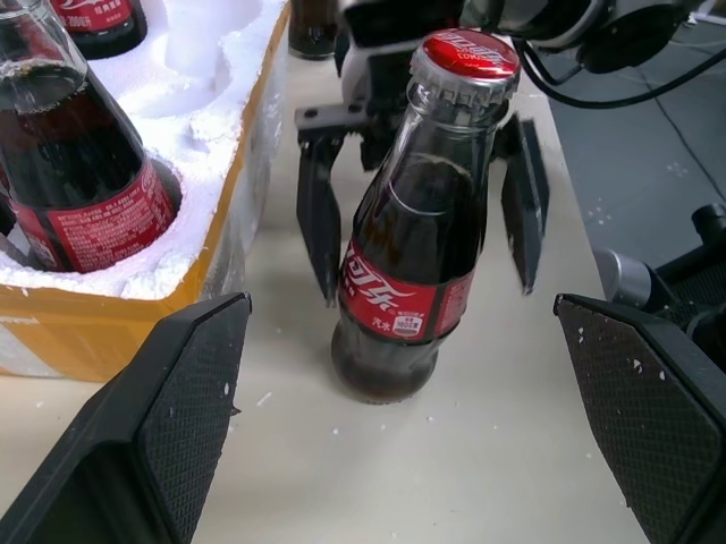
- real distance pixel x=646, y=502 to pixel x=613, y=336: 27 mm
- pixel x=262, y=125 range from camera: 247 mm
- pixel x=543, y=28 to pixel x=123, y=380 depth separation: 203 mm
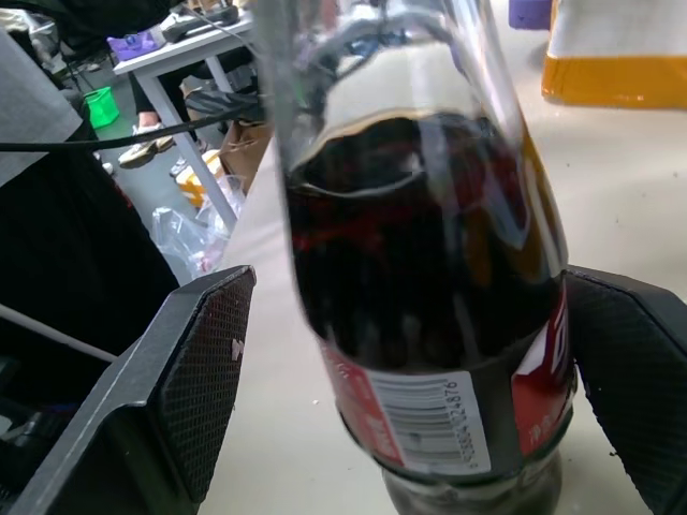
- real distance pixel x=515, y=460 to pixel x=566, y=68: 281 mm
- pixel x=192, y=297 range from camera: 75 mm
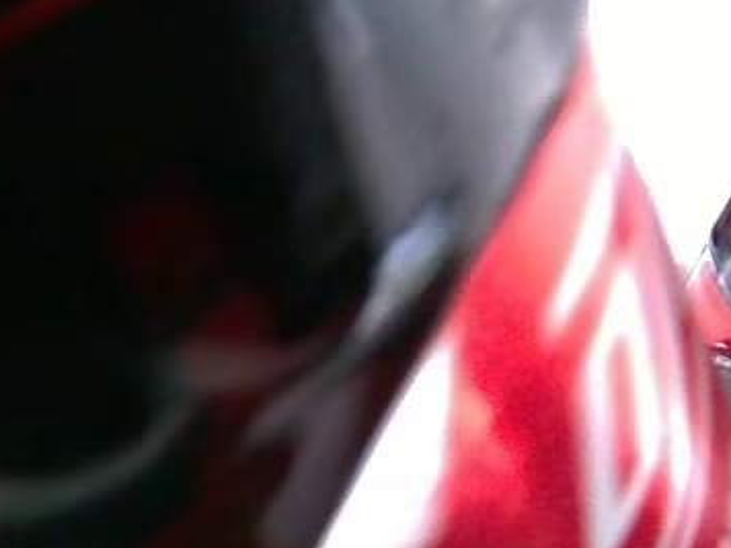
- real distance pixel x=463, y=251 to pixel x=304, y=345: 12 mm
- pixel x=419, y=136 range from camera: 54 mm
